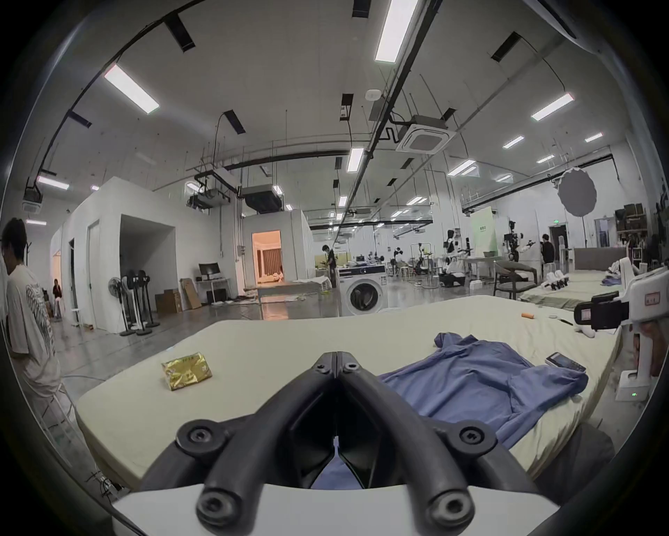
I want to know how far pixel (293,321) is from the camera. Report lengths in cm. About 120.4 centimeters
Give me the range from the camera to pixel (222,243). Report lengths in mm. About 6311 millimeters
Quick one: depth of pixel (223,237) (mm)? About 6327 millimeters
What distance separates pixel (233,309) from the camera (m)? About 4.682 meters
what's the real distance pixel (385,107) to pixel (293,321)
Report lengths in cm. About 395.3 centimeters
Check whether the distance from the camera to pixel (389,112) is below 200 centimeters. No
